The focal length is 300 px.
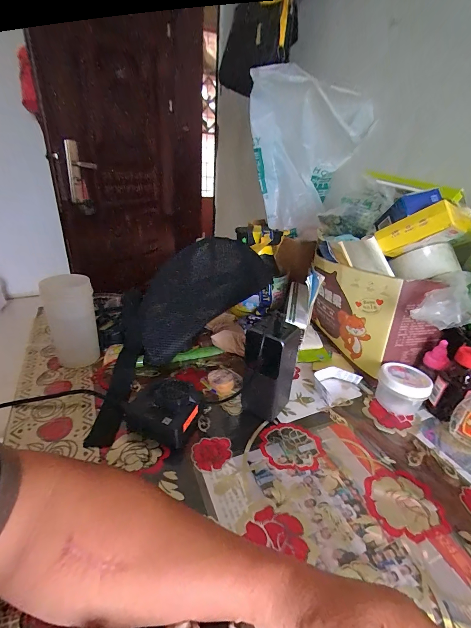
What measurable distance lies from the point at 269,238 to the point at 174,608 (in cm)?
53.1

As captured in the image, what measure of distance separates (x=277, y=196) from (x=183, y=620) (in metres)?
0.701

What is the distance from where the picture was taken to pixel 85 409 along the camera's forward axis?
40.1 cm

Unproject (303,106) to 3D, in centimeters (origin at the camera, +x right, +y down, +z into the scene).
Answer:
(13.5, -41.1, 59.1)

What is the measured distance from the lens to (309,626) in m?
0.182

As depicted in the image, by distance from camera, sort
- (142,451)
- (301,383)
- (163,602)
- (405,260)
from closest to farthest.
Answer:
(163,602) → (142,451) → (405,260) → (301,383)

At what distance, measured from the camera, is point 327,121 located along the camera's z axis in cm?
62.0

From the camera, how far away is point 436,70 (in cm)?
52.5

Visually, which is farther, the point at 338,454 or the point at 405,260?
the point at 405,260

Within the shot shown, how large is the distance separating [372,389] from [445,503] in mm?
175

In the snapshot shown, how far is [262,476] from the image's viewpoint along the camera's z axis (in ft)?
1.089

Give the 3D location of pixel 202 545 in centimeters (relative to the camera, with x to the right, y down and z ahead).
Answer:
(-2.4, 17.2, 22.1)

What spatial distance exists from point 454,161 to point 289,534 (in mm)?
703

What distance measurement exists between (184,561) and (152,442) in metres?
0.161

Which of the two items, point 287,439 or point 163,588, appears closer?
point 163,588

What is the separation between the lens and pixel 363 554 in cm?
26.9

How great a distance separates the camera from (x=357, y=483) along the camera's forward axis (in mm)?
329

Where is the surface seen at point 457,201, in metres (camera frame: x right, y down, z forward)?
(0.309, -0.156, 0.414)

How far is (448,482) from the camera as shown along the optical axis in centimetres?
33.6

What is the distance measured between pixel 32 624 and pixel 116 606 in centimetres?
7.6

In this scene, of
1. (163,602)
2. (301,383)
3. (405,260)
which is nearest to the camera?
(163,602)

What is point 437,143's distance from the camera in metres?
0.571

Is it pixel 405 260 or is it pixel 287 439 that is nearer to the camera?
pixel 287 439
